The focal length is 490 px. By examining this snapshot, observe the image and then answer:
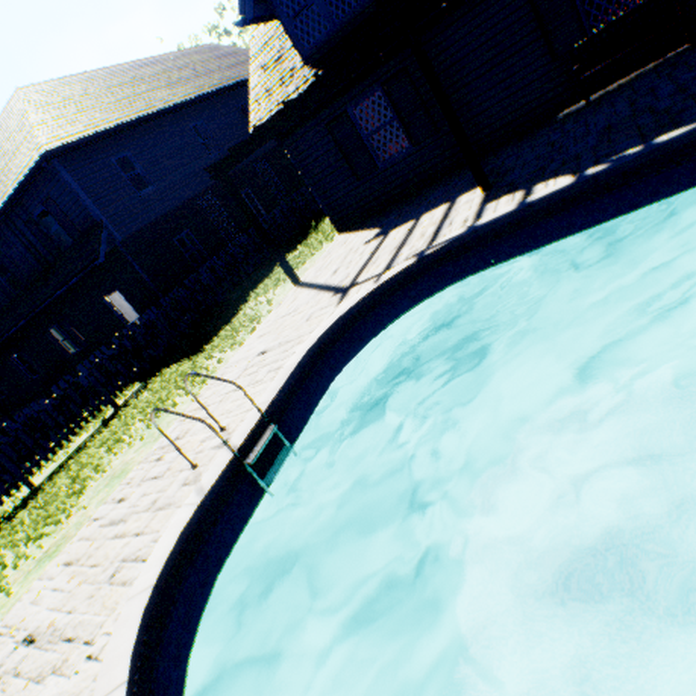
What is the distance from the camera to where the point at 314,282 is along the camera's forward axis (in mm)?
10729

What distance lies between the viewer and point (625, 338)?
7.50 metres

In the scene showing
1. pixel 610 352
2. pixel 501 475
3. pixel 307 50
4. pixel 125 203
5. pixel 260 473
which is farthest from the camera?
pixel 125 203

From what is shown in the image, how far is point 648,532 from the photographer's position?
492cm

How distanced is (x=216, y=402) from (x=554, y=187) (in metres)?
5.96

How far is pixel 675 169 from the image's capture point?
613 centimetres

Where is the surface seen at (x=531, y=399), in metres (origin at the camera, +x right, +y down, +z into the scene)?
(2.83, 0.80, 7.55)

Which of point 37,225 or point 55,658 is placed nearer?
point 55,658

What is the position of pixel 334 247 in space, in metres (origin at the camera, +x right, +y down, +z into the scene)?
(-0.37, -2.60, 12.73)

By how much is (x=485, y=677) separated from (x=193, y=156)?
2187 centimetres

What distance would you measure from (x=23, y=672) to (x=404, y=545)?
4.38 meters

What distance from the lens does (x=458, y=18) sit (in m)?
10.2

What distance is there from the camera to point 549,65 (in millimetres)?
10102

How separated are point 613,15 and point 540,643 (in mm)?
10943

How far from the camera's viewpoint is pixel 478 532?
6.06 meters

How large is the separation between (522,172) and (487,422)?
438cm

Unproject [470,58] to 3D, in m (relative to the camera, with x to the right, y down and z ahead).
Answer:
(2.59, -6.13, 10.49)

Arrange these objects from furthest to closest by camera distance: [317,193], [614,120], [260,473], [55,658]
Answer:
[317,193] → [614,120] → [260,473] → [55,658]

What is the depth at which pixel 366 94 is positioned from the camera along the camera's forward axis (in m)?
11.6

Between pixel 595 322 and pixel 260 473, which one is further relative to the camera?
pixel 595 322

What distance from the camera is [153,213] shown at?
18.8 meters

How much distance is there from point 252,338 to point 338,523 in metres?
4.40

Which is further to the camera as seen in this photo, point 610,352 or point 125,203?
point 125,203
